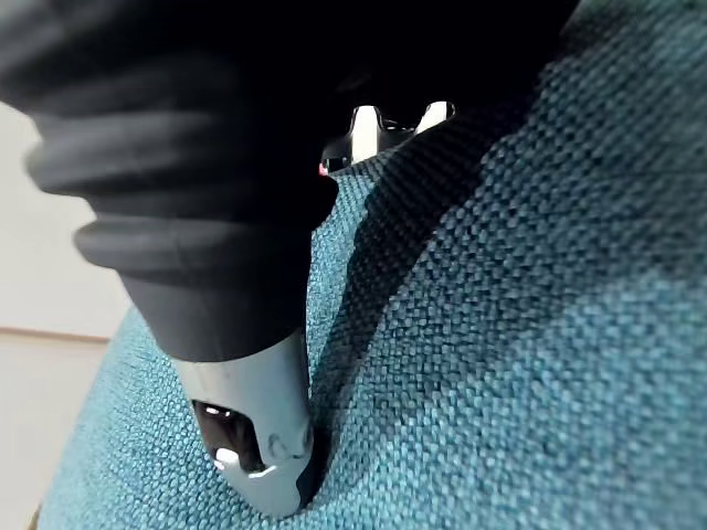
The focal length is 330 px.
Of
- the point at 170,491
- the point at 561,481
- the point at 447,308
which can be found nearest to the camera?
the point at 561,481

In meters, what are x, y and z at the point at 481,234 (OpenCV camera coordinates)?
(0.029, -0.009, 0.070)

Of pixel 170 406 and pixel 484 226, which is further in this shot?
pixel 170 406

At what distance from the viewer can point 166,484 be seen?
100 millimetres

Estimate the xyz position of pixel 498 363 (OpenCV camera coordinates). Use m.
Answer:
(0.028, 0.016, 0.062)

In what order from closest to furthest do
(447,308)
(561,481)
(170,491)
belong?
1. (561,481)
2. (447,308)
3. (170,491)

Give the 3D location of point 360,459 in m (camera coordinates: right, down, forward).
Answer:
(0.003, 0.039, 0.072)

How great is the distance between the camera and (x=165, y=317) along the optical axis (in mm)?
58

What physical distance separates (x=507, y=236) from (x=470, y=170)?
0.019m

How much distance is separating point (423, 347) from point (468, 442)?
0.063 feet

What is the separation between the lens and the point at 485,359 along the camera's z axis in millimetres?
63

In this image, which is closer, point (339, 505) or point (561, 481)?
point (561, 481)

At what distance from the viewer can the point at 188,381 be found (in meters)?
0.063

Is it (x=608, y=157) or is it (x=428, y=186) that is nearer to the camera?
(x=608, y=157)

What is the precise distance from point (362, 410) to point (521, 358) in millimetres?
36

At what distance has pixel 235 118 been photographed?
44 mm

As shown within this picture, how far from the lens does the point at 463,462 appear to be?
5.9 centimetres

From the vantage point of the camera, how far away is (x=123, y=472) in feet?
0.377

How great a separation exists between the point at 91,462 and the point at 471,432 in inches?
6.15

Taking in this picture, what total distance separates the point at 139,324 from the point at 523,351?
188 mm

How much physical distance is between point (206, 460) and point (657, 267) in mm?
114

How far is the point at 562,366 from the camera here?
0.182 ft

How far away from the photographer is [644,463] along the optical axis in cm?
4.5
